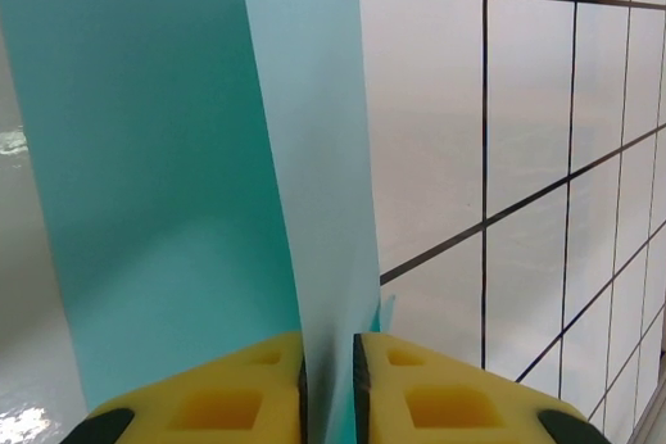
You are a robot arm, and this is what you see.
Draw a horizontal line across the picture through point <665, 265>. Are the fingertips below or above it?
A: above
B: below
B
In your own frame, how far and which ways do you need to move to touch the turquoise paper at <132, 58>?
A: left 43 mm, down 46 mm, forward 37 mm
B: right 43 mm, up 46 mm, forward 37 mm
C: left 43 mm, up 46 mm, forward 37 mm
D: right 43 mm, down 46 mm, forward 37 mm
C
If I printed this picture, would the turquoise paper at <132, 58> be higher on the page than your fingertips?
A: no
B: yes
B
